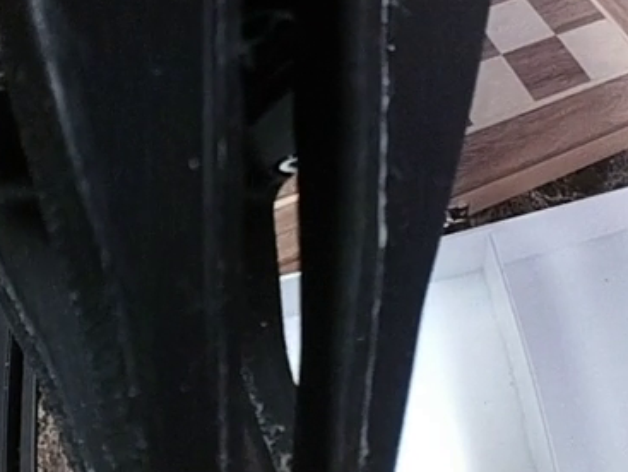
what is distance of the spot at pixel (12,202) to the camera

70 mm

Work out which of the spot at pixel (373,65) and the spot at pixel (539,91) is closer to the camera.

The spot at pixel (373,65)

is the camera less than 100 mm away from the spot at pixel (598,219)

No

